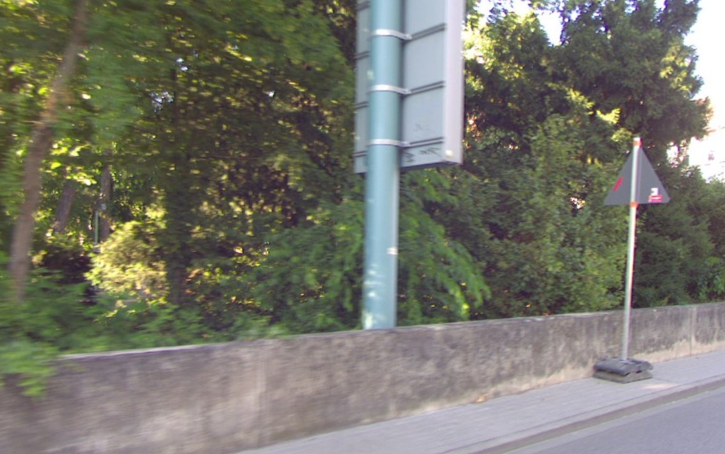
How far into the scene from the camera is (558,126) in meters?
10.2

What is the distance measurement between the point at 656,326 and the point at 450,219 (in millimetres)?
3369

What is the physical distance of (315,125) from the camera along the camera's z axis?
10.8 m

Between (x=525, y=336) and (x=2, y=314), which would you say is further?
(x=525, y=336)

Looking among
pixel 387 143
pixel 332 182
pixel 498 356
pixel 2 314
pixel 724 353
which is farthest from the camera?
pixel 724 353

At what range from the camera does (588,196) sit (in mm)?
10628

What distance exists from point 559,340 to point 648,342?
241 cm

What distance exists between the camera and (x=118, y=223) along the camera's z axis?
11.8m

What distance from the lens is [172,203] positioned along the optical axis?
878 centimetres

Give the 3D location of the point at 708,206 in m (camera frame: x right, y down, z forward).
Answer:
(8.52, -0.47, 16.47)

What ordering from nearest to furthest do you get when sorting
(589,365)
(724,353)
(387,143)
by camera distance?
(387,143)
(589,365)
(724,353)

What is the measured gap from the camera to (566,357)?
789cm

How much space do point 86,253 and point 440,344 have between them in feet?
35.5

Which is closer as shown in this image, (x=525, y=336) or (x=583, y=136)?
(x=525, y=336)

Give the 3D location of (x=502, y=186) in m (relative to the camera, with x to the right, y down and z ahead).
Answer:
(2.31, -0.64, 10.79)

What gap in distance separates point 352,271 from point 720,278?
36.2ft

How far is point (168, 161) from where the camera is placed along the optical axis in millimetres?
8829

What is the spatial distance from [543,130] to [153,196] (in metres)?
7.13

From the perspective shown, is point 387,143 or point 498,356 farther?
point 498,356

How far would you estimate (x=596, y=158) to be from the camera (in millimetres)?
12217

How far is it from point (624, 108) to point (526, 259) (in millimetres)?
5514

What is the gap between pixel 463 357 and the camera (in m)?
6.47

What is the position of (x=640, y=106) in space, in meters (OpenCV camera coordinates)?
(5.40, -2.23, 13.06)
